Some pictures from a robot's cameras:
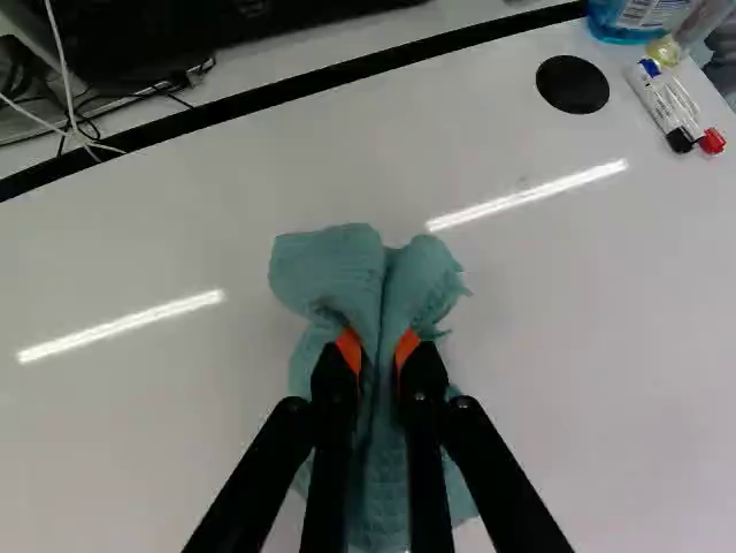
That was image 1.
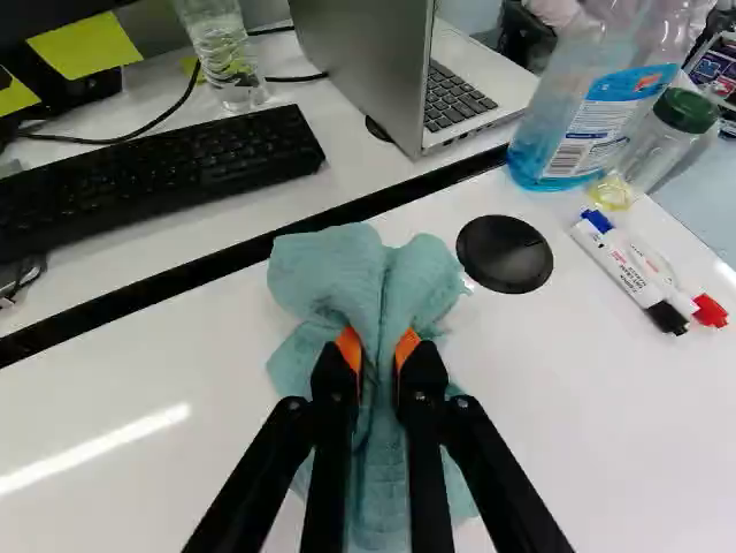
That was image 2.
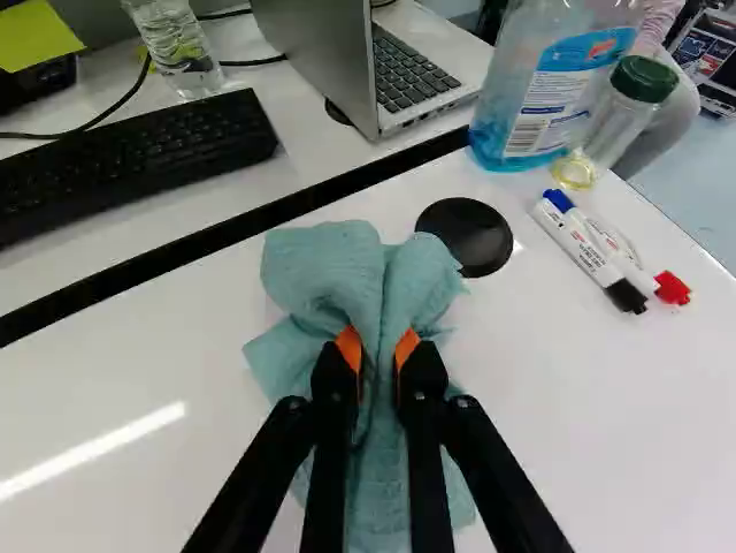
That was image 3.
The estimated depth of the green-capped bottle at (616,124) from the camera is 8.7 inches.
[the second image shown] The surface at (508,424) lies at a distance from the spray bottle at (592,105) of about 10.0 inches.
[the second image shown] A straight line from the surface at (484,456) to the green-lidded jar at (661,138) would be 11.6 inches long.
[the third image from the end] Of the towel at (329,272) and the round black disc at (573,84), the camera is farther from the round black disc.
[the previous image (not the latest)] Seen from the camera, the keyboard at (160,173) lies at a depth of 10.6 inches.
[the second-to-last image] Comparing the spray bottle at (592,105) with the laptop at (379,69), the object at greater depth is the laptop.
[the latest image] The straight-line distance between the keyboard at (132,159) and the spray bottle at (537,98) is 14.4 inches.
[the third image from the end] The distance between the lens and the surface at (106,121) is 12.4 inches.
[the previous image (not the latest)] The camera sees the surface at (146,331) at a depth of 9.1 inches.
